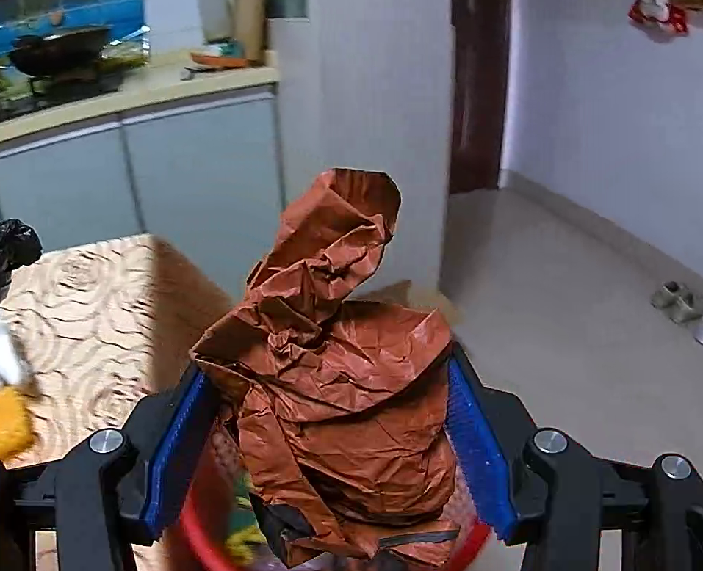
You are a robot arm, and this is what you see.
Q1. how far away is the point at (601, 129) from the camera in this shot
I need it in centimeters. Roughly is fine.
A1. 168

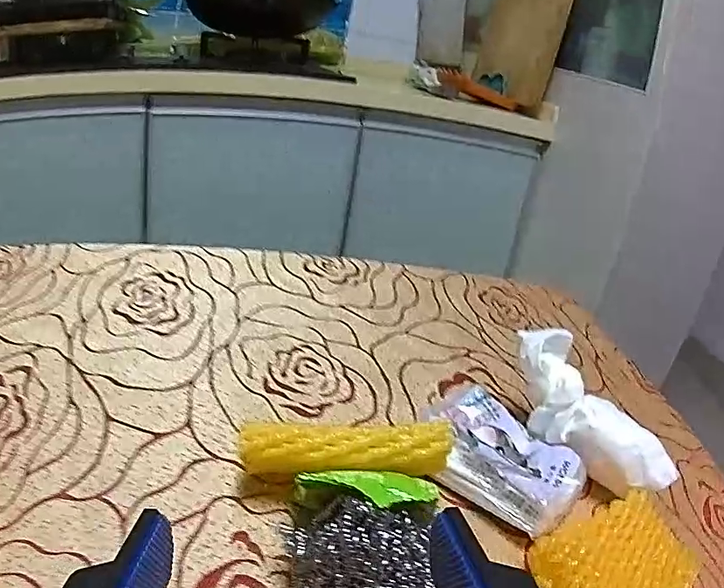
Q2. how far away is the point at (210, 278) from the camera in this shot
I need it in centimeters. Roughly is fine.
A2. 37

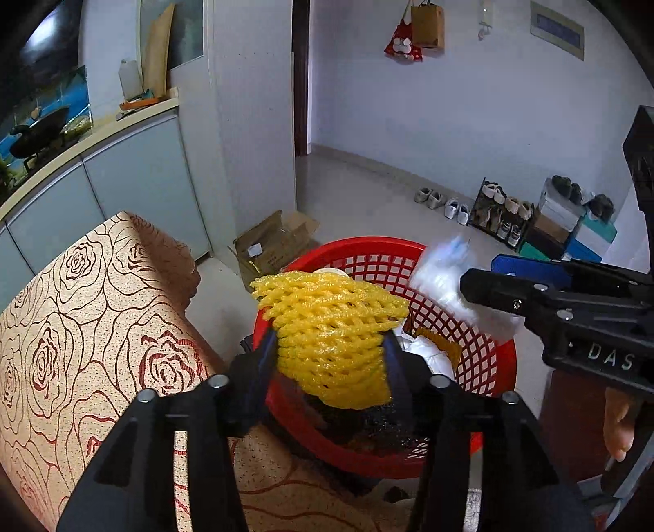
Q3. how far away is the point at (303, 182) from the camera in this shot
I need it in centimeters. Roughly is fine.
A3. 174

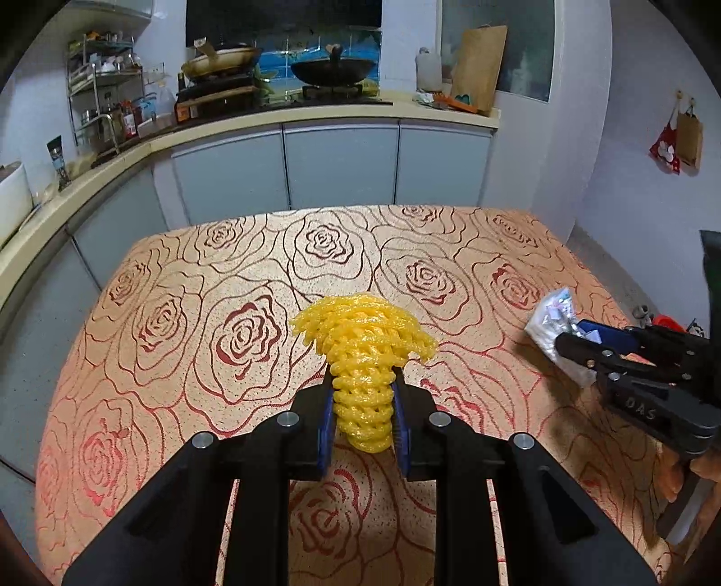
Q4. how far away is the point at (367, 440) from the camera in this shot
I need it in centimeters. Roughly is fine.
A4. 10

